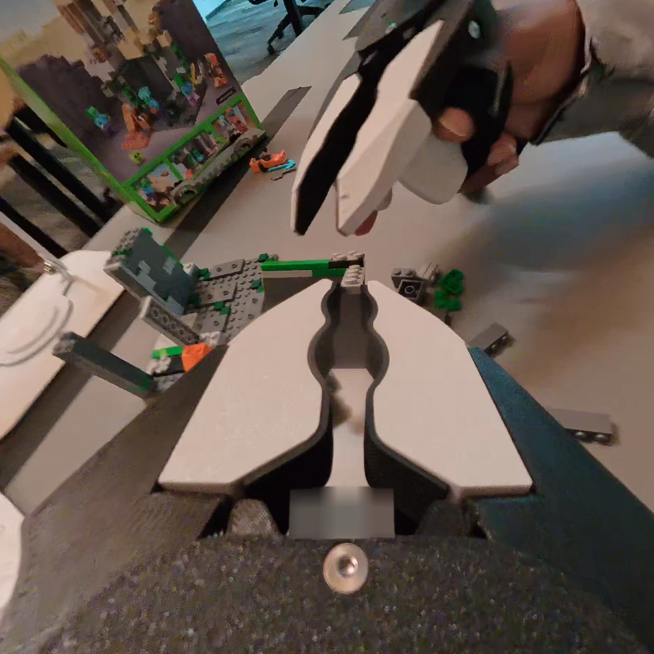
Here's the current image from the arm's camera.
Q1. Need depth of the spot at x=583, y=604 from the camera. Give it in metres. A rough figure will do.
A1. ~0.05 m

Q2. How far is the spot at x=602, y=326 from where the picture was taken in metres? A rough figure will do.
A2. ~0.20 m

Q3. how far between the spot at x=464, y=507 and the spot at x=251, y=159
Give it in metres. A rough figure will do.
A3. ~0.50 m

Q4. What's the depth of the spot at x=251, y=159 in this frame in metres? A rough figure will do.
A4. ~0.48 m

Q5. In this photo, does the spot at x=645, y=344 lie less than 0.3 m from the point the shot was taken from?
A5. Yes

